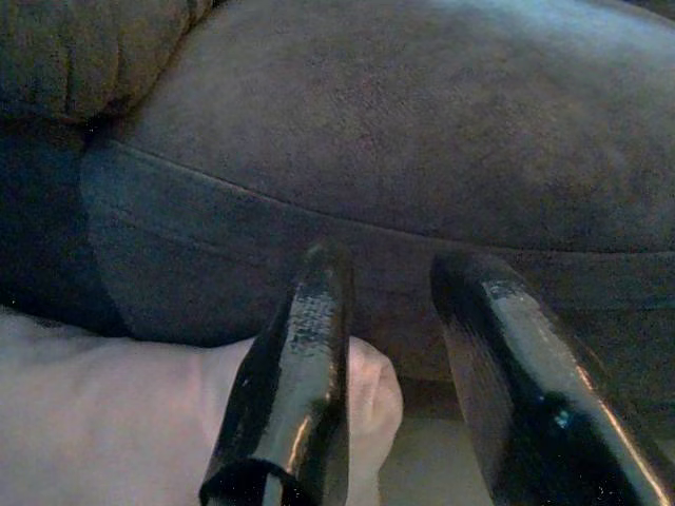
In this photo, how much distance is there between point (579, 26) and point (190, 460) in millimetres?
410

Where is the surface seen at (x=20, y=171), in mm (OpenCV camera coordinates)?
(-180, -44, 243)

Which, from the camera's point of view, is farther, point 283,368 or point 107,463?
point 107,463

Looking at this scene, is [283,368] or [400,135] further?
[400,135]

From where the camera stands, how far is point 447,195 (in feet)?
0.808

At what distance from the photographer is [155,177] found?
0.240 metres

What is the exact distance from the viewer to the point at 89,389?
0.259m

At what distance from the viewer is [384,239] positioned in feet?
0.823

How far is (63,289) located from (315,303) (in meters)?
0.307

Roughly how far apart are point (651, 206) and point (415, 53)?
0.575 ft

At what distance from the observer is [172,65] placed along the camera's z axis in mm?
265

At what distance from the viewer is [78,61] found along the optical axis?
196 mm

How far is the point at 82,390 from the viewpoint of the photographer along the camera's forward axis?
25.8cm

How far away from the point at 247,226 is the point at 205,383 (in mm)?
103

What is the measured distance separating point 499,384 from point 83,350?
0.971 ft

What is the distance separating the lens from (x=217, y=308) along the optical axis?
27.9 centimetres

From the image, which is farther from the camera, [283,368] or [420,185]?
[420,185]

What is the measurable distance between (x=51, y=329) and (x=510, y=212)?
317mm

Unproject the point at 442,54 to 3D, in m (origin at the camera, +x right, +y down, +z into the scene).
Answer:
(0.072, -0.129, 0.282)

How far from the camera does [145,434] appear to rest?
0.814 ft

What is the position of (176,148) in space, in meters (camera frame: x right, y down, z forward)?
(-0.090, -0.057, 0.240)
